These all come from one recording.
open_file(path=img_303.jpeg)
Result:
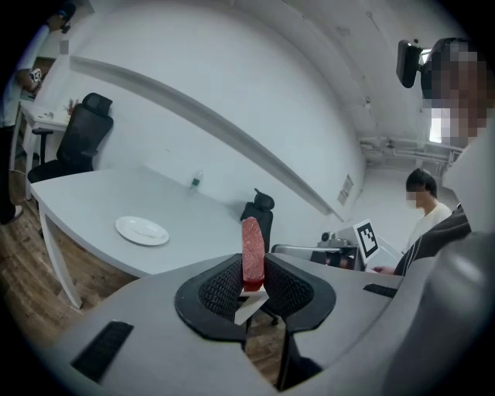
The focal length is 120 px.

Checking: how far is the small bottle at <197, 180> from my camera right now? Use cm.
106
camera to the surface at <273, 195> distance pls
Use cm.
150
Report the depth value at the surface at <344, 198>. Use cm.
199
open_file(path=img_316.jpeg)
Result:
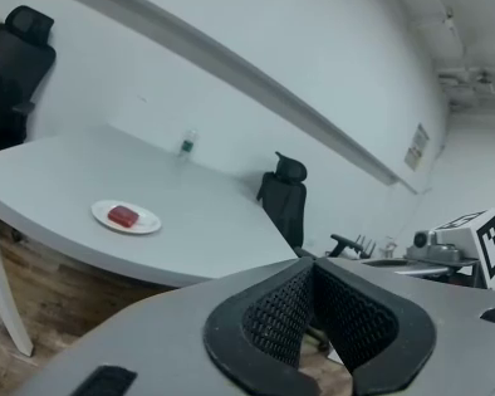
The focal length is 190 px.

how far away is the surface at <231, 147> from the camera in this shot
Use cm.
137
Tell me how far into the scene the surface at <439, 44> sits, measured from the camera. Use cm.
95
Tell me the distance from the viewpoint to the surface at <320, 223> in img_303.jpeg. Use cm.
210
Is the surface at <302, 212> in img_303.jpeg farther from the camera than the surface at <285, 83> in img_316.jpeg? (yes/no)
Yes.
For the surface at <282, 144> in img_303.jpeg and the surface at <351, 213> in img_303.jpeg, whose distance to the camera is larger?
surface at <351, 213> in img_303.jpeg
